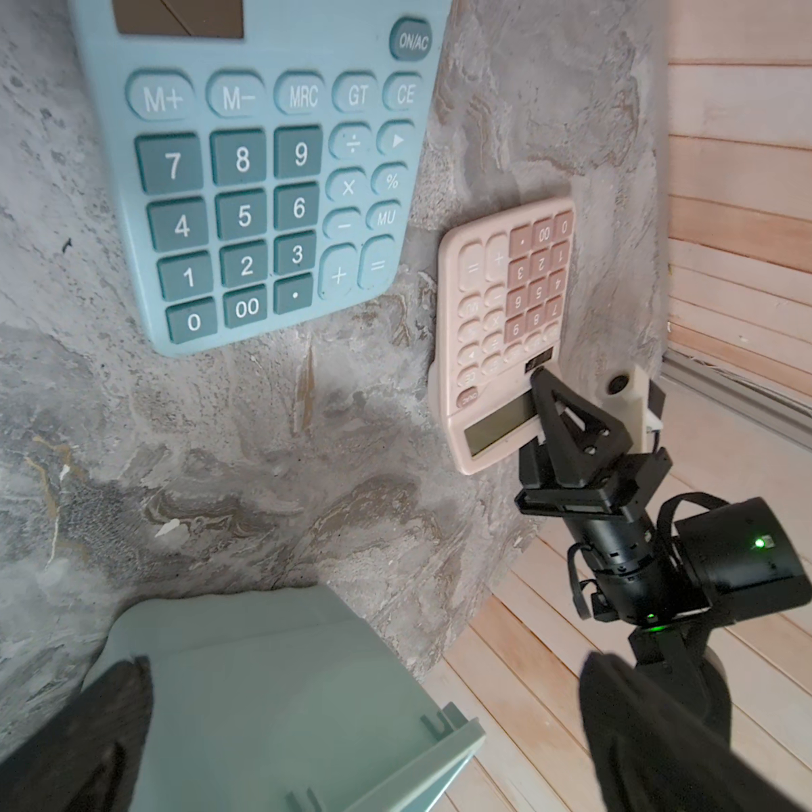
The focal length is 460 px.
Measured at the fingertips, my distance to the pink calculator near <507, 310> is 0.239 m.
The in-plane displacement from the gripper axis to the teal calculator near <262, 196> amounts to 0.035 m to the left and 0.080 m up.
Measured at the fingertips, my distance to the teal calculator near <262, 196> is 0.138 m.
